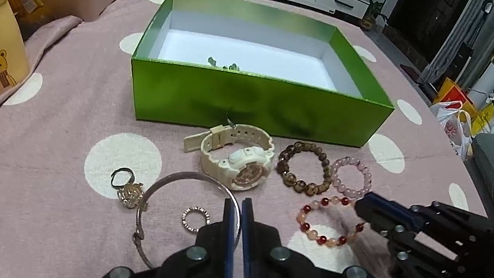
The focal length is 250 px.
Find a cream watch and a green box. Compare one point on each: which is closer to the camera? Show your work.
Cream watch: at (246, 167), depth ≈ 19.2 cm
Green box: at (315, 90), depth ≈ 21.3 cm
Compare the depths: 19.2 < 21.3
Closer to the camera: cream watch
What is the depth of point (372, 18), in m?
2.167
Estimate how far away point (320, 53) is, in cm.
40.2
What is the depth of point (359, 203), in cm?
18.6
